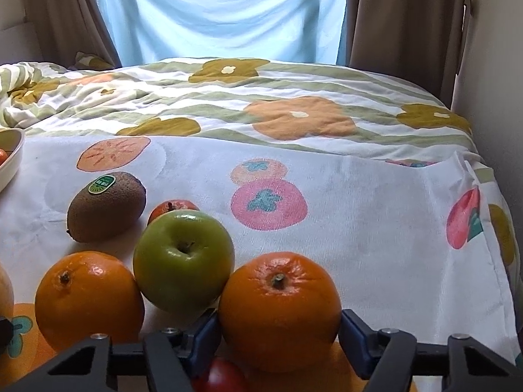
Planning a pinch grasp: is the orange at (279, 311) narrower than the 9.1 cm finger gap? yes
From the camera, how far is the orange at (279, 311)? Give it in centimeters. approx. 12 cm
